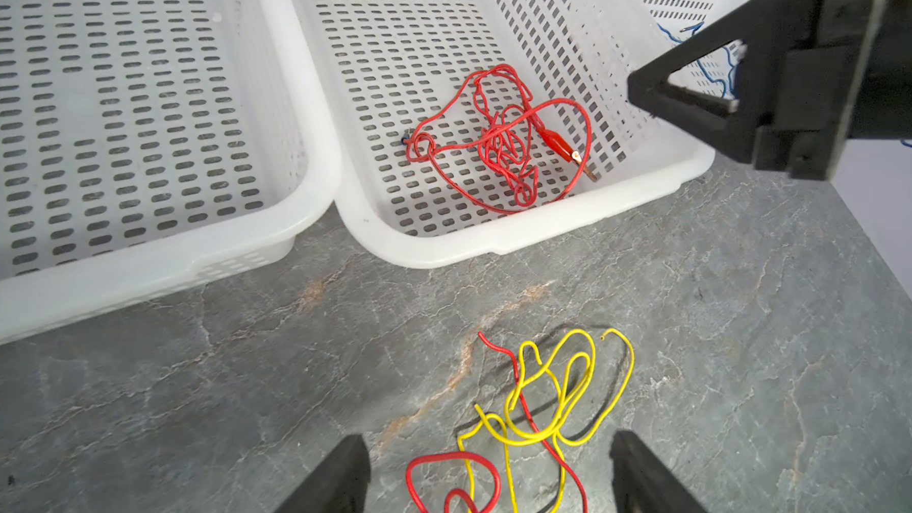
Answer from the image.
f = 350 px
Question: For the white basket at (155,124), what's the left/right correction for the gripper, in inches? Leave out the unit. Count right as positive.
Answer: -8.6

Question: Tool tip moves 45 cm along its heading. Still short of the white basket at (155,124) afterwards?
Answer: no

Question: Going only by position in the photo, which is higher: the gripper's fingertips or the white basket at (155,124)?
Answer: the white basket at (155,124)

